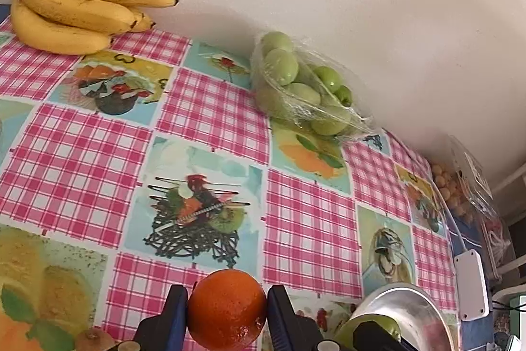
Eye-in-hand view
Hey, how wide's the orange @ <227, 303> (meters)? -> 0.032
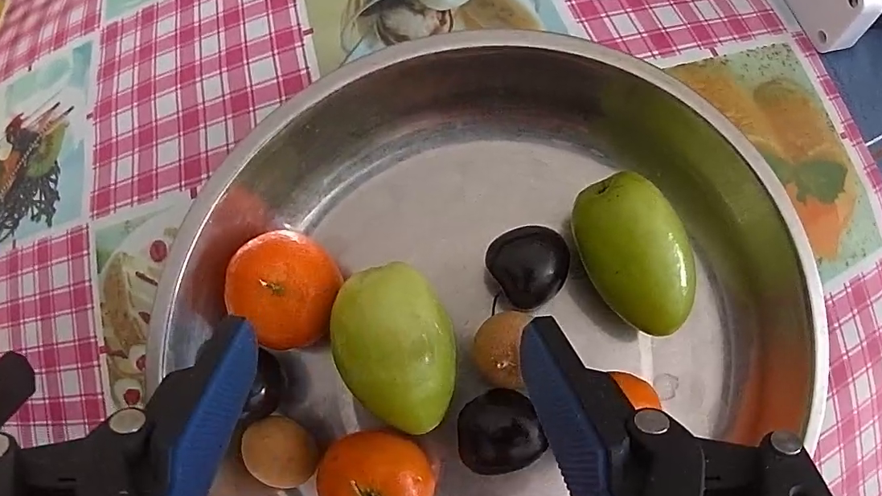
Hey, how wide's the green mango @ <390, 327> (meters)? -> 0.037
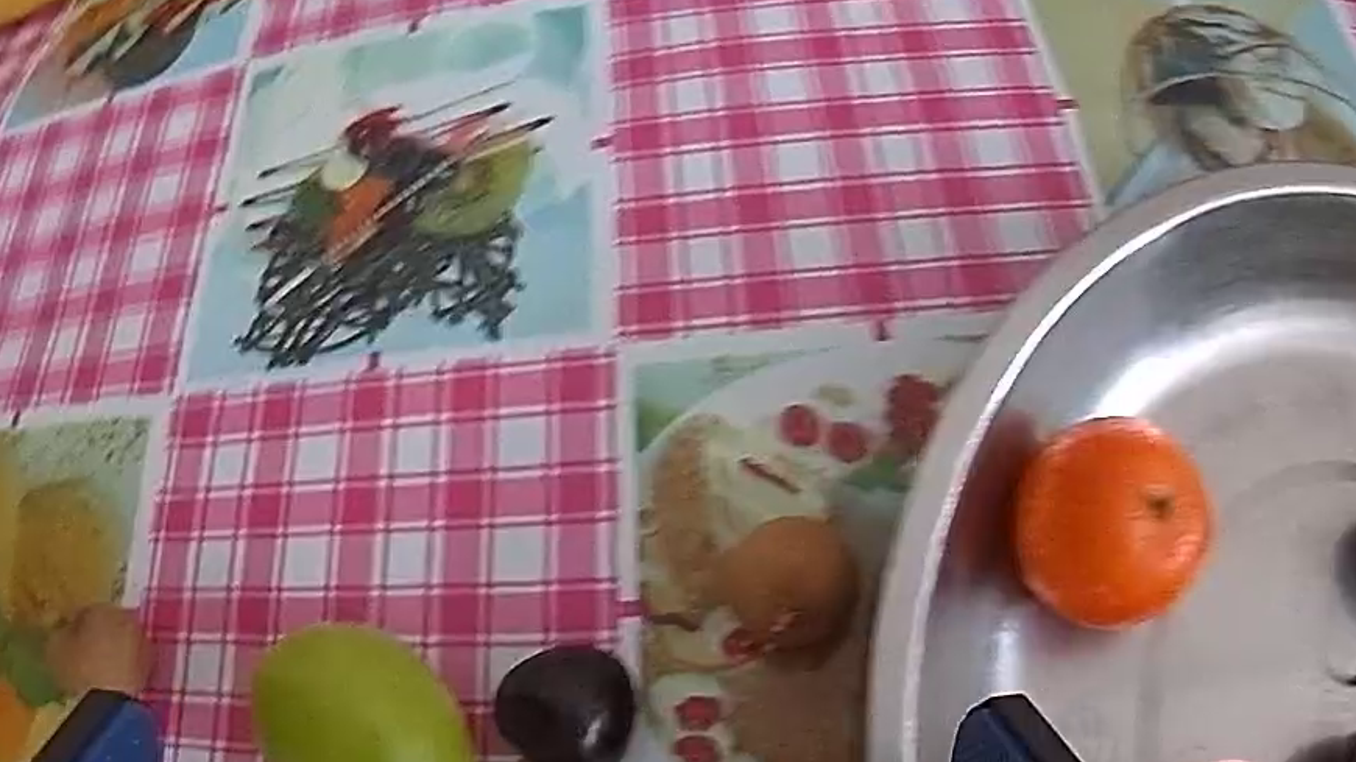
Hey, how wide's the dark cherry @ <560, 700> (meters)? -> 0.027
